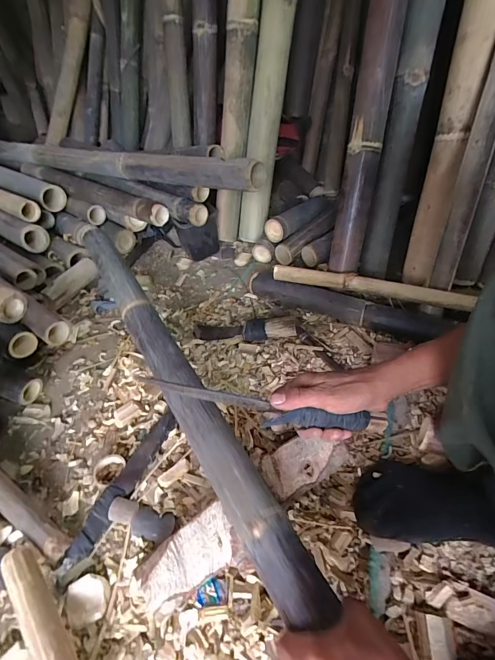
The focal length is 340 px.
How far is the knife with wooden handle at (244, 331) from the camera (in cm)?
74.5
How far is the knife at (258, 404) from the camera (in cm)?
40.9
